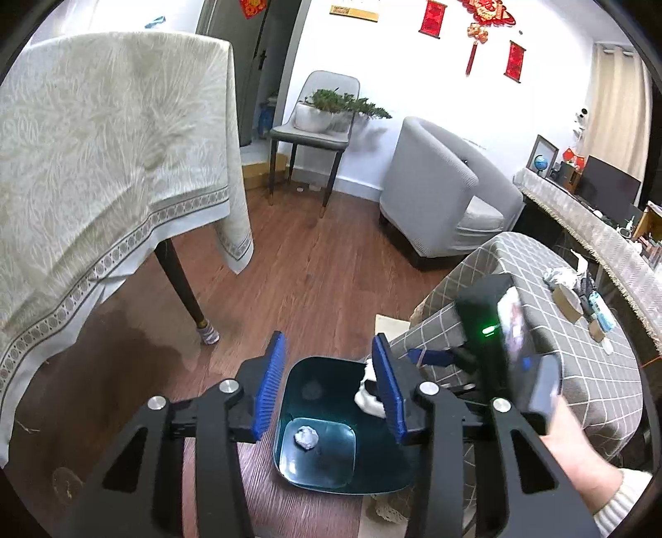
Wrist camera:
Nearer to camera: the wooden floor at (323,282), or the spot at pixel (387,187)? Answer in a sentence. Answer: Of the spot at pixel (387,187) and the wooden floor at (323,282), the one nearer the lens is the wooden floor at (323,282).
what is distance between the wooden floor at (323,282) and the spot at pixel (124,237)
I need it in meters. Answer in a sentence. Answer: The straight-line distance between the wooden floor at (323,282) and the spot at pixel (124,237) is 0.805 metres.
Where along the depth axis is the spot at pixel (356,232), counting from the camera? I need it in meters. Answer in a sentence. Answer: The camera is separated from the spot at pixel (356,232) by 1.345 metres.
